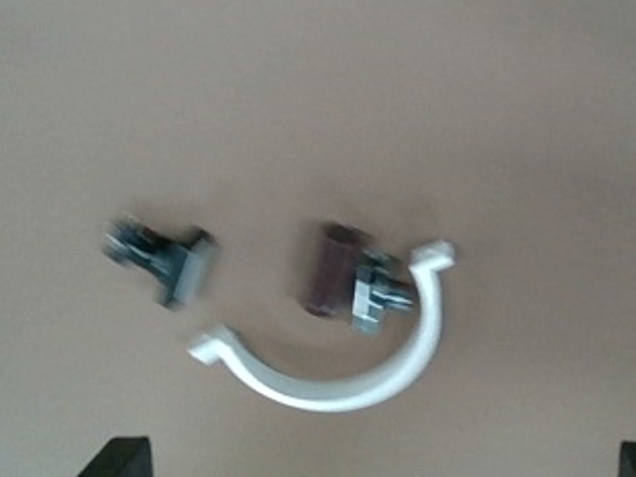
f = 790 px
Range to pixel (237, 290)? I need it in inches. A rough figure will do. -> 23 inches
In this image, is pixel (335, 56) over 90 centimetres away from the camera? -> nope
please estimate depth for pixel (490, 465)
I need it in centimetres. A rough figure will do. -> 64 centimetres
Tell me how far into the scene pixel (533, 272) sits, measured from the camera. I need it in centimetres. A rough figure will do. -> 56 centimetres
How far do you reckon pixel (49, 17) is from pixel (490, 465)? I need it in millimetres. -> 463 millimetres
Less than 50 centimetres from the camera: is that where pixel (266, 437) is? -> nope
